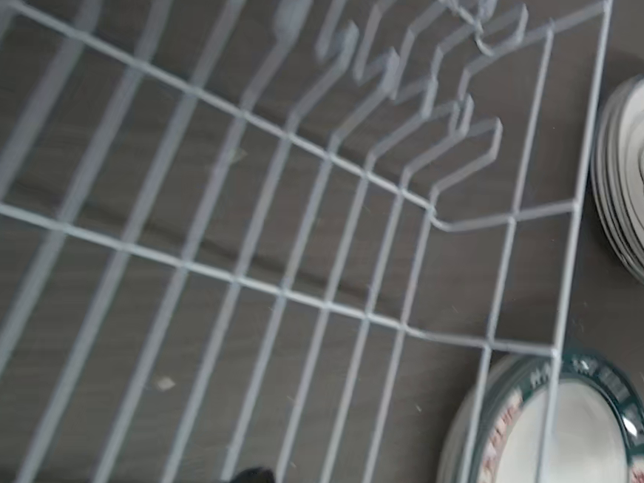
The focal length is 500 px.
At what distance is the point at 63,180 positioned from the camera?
0.29m

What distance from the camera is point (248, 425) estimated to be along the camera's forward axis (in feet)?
0.99

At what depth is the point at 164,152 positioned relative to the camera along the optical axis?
0.30 meters

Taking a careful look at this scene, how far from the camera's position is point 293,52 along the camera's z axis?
330 millimetres

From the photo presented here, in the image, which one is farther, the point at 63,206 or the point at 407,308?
the point at 407,308

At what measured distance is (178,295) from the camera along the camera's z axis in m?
0.30

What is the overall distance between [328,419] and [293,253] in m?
0.10

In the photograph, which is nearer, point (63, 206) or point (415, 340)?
point (63, 206)

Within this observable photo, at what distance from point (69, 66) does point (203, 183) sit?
0.256ft

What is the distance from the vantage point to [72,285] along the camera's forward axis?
283 millimetres

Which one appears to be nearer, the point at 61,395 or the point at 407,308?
the point at 61,395

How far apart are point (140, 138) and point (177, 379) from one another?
11.9 cm

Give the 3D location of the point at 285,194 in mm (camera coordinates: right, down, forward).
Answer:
(-18, -27, 318)

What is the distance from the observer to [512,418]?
309 mm

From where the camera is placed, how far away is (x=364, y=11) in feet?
1.15

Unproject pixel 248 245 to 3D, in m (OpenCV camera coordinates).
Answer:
(-0.037, 0.002, 0.308)

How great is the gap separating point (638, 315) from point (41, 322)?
45.6 centimetres

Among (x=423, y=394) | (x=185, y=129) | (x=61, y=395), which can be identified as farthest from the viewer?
(x=423, y=394)

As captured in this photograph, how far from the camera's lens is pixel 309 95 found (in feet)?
1.08

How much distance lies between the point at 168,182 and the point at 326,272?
9.6 centimetres

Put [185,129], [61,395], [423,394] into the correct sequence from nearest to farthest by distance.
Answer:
[61,395] < [185,129] < [423,394]

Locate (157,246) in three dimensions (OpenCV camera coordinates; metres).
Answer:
(-0.079, 0.002, 0.295)

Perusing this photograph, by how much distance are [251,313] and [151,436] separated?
0.07 metres
